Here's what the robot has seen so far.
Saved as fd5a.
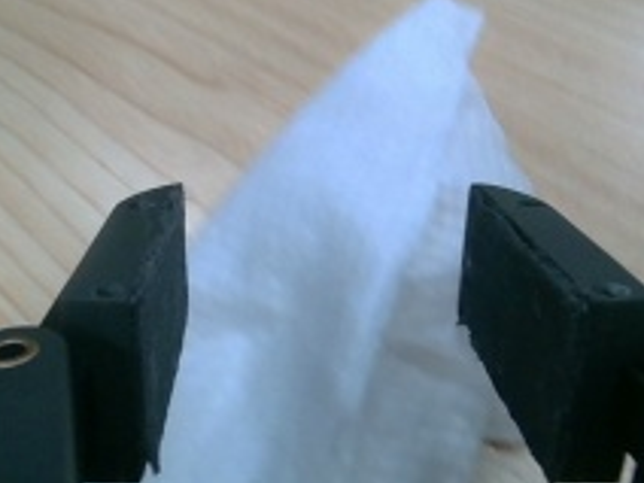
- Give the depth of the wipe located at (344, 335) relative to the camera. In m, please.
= 0.13
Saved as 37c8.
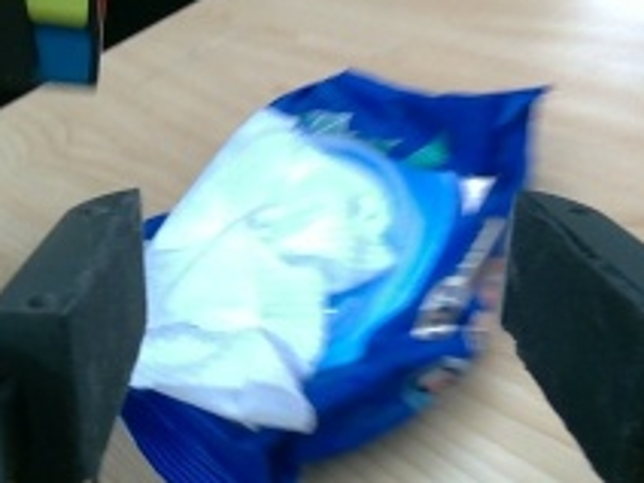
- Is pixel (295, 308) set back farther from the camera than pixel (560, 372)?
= yes
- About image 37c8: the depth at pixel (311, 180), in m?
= 0.25
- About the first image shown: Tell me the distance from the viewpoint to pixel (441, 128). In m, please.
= 0.15
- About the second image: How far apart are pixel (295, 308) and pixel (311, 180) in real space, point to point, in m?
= 0.06
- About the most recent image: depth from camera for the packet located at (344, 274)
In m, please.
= 0.23
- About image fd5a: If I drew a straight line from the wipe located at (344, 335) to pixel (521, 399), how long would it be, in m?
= 0.05
